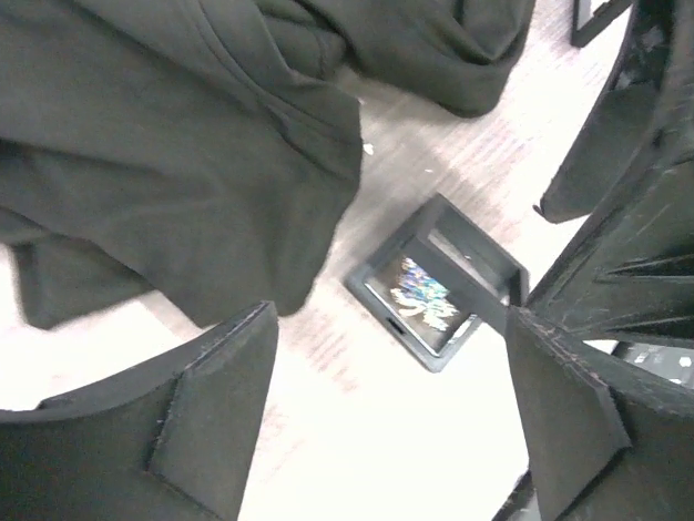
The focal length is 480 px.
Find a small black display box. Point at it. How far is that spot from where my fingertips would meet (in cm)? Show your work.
Where the fingertips would meet: pixel (387, 315), depth: about 14.9 cm
Small black display box: pixel (461, 294), depth: about 21.8 cm
Ahead = object depth - fingertip depth = 21.8 - 14.9 = 6.9 cm
Right of the fingertips: about 3.2 cm
Down from the fingertips: about -0.1 cm
Straight-line distance = sqrt(ahead^2 + right^2 + down^2) = sqrt(6.9^2 + 3.2^2 + (-0.1)^2) = 7.6 cm
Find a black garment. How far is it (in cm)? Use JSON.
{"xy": [144, 104], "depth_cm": 18.6}
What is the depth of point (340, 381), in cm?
24.4
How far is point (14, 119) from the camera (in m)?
0.172
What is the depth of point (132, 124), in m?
0.185
